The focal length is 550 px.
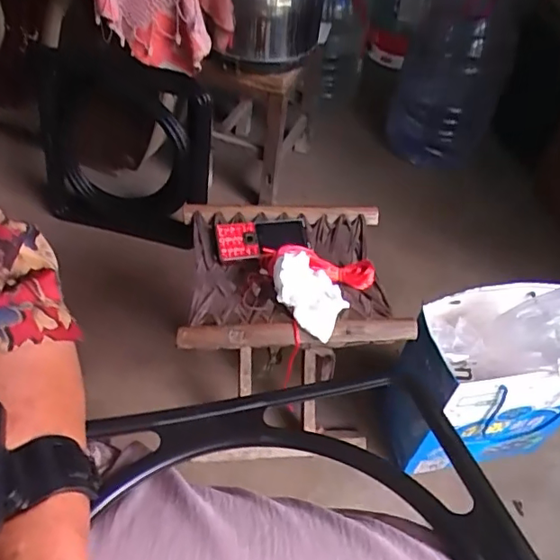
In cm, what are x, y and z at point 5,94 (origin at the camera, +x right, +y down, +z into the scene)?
(-59.7, -40.5, 119.0)

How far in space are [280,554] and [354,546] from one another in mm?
43

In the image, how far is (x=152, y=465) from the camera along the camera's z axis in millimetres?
362

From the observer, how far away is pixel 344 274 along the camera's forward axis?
72.4 cm

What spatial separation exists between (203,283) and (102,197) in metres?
0.655

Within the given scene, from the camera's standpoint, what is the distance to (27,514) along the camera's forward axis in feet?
0.884

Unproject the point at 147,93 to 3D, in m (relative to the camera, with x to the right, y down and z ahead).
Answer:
(-0.254, -0.357, 1.043)

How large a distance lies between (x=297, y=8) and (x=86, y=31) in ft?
1.291

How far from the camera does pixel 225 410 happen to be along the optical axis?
39.9cm

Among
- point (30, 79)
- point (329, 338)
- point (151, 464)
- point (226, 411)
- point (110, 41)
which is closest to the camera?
point (151, 464)

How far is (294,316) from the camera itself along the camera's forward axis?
0.647m

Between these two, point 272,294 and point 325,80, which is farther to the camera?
point 325,80

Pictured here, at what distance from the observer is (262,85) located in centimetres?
107.7

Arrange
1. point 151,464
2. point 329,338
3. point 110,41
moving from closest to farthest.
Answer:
point 151,464
point 329,338
point 110,41

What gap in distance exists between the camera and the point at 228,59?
1.016 metres

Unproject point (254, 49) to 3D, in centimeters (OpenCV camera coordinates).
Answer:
(-5.1, -45.6, 108.2)

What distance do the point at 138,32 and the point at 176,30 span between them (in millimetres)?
66

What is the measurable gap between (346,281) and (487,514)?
42.1 cm

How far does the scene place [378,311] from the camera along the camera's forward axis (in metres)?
0.690

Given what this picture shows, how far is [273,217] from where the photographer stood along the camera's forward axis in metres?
0.779

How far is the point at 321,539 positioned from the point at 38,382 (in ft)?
0.619

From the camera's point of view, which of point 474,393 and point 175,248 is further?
point 175,248

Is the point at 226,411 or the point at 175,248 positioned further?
the point at 175,248
